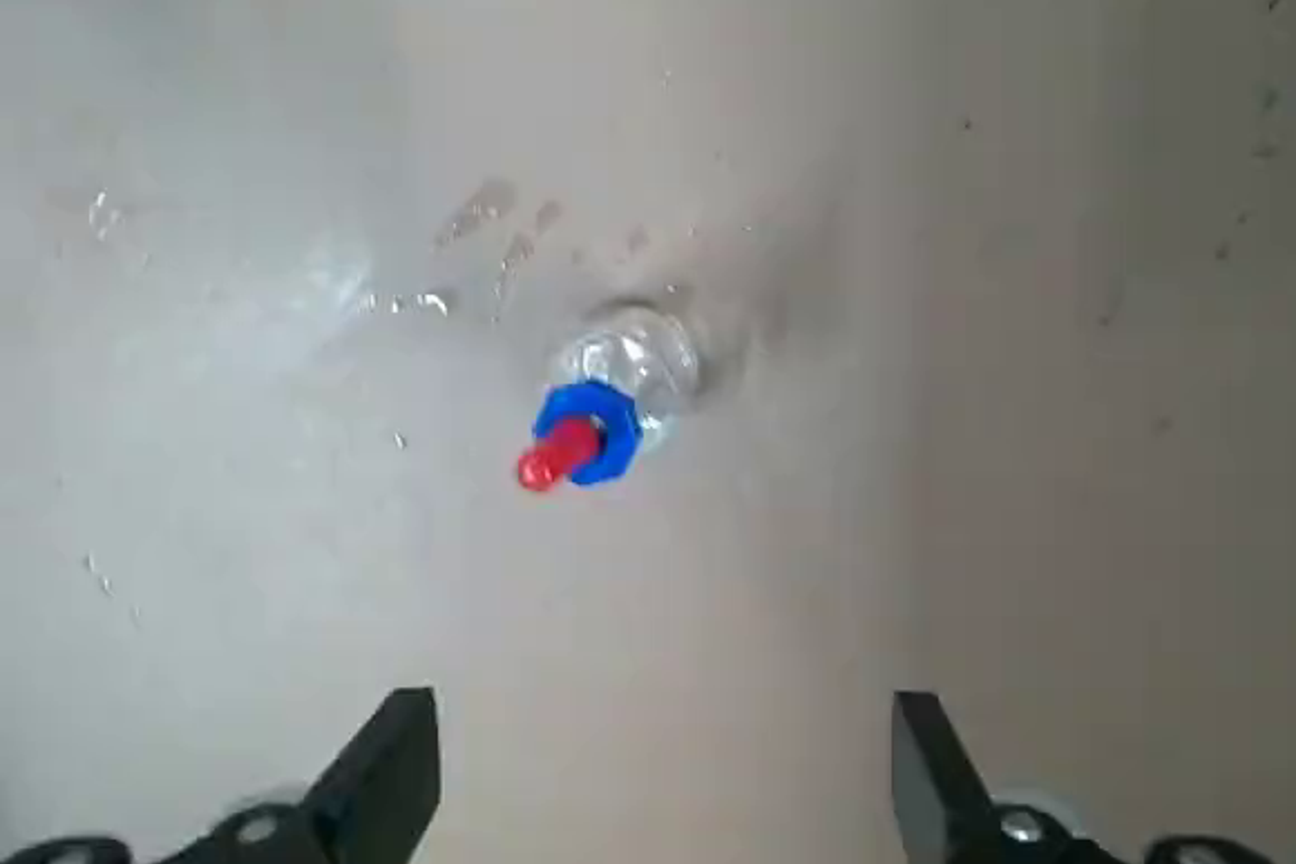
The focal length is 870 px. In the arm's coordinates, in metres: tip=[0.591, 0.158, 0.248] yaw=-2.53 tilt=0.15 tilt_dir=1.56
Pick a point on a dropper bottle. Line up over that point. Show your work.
Dropper bottle: pixel (599, 405)
Where the gripper would land: (746, 402)
Offset right in the picture ≈ -0.042 m
Offset up in the picture ≈ 0.023 m
Picture right, in the arm's axes = (cos(yaw), sin(yaw)) = (cos(-2.53), sin(-2.53)) = (-0.819, -0.574)
Picture up, in the arm's axes = (-sin(yaw), cos(yaw)) = (0.574, -0.819)
Move = offset right × picture right + offset up × picture up = -0.042 × (-0.819, -0.574) + 0.023 × (0.574, -0.819) = (0.048, 0.005) m
Target = tip + move = (0.591, 0.158) + (0.048, 0.005) = (0.639, 0.163) m
Length of the move = √(0.048² + 0.005²) = 0.048 m
Lined up before moving (within 0.02 m)? 0.048 ≥ 0.02, so no
